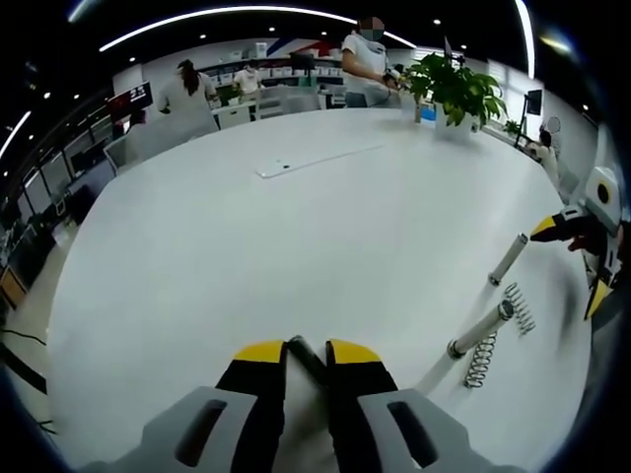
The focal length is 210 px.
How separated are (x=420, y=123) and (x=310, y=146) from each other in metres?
0.674

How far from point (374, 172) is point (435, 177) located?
11.5cm

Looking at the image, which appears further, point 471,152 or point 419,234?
point 471,152

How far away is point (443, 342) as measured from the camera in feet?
0.378

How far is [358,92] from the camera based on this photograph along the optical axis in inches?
43.35

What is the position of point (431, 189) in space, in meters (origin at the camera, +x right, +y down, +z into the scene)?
(0.183, -0.083, 0.270)

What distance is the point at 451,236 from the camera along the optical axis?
0.635 feet

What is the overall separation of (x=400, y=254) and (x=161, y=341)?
0.727 ft

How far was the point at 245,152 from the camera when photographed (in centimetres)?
42.6

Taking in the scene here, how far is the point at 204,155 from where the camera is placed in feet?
1.493

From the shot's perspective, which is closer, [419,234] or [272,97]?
[419,234]

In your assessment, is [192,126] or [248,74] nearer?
[192,126]

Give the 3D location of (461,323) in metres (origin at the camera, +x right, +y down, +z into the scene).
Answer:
(0.118, 0.062, 0.123)

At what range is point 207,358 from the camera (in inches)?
4.61

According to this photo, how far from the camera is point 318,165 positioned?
13.24 inches

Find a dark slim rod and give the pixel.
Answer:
[301, 357]

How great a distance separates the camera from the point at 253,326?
0.450ft

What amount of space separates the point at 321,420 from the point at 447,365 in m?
0.090
